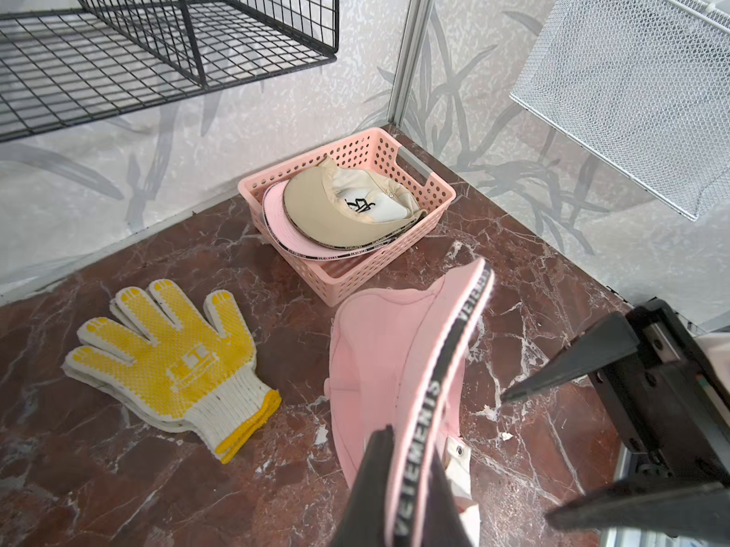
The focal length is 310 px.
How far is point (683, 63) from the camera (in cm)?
45.5
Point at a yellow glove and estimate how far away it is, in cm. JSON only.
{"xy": [168, 360], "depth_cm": 35.4}
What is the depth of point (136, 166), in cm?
41.7
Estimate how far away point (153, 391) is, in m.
0.34
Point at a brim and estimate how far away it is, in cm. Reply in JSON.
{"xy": [426, 376], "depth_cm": 7.6}
